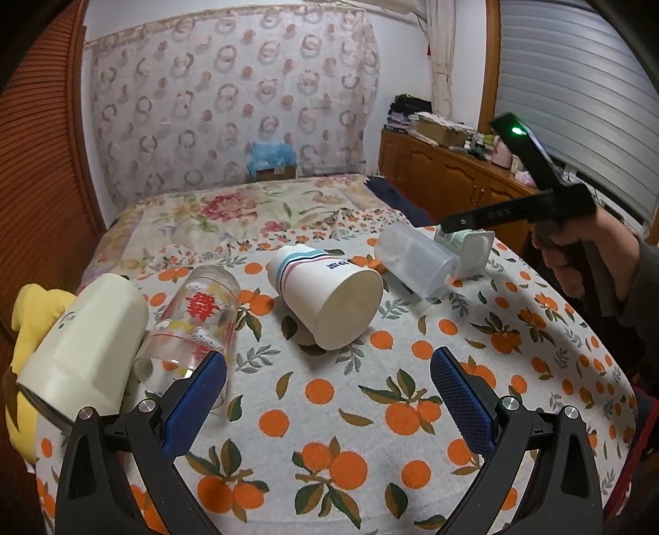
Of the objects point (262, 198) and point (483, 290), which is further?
point (262, 198)

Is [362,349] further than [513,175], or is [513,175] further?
[513,175]

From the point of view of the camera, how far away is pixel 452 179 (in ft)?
4.61

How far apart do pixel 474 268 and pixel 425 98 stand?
243.1cm

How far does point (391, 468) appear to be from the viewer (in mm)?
129

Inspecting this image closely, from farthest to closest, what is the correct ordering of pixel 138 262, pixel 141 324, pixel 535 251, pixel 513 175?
pixel 513 175 → pixel 535 251 → pixel 138 262 → pixel 141 324

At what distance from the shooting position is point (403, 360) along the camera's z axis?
199 mm

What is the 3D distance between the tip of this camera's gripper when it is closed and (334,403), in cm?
6.6

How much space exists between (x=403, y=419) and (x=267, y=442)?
97 mm

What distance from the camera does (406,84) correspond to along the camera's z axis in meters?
1.71

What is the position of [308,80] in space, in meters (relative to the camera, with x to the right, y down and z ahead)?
(-0.162, -1.545, 1.510)

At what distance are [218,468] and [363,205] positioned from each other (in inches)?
44.49

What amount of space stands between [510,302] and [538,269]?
1179 mm

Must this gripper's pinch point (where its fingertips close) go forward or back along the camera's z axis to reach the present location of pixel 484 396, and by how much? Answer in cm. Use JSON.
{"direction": "back", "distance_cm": 6.1}

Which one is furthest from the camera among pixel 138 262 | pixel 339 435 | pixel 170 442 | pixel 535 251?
pixel 535 251

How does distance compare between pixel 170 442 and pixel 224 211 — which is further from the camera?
pixel 224 211

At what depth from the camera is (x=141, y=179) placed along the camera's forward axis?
4.876ft

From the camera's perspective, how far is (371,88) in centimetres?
166.9

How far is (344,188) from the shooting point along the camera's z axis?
50.34 inches

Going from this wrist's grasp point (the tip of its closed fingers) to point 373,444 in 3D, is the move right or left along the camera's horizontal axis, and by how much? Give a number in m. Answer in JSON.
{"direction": "right", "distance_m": 0.030}

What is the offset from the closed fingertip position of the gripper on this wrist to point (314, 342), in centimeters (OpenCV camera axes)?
(-1.3, 1.8, 8.0)

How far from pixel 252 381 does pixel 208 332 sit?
5.6cm

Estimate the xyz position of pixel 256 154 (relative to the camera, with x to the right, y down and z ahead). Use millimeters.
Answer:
(-560, -965, 1725)

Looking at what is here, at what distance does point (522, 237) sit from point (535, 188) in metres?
0.31

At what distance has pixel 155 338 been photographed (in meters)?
0.13

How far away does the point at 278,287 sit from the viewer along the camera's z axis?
21.6 cm

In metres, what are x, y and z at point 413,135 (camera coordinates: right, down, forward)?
(0.662, -1.134, 1.673)
